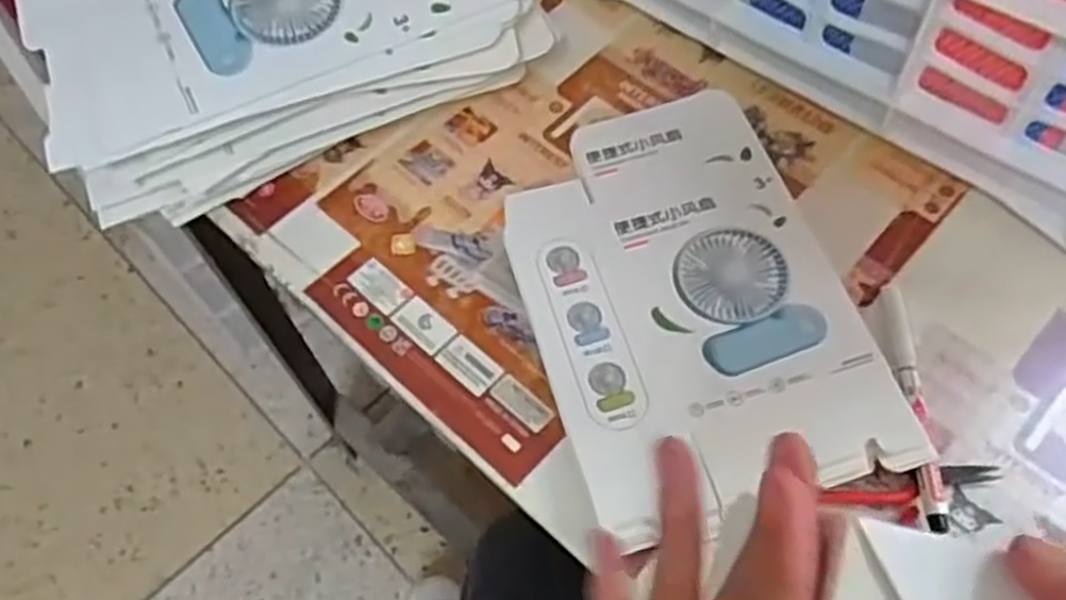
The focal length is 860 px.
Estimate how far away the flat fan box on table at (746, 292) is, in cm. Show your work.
Edges: (576, 130), (717, 527)
Physical size ≈ 23.7 cm
Size in pixels = √((717 - 576)² + (527 - 130)²) = 421 px
Distance = focal length × physical size / size in pixels = 860 × 23.7 / 421 = 48.4 cm
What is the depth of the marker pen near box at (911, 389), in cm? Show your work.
Edges: (885, 286), (941, 533)
Physical size ≈ 13.3 cm
Size in pixels = √((941 - 885)² + (533 - 286)²) = 253 px
Distance = focal length × physical size / size in pixels = 860 × 13.3 / 253 = 45.2 cm
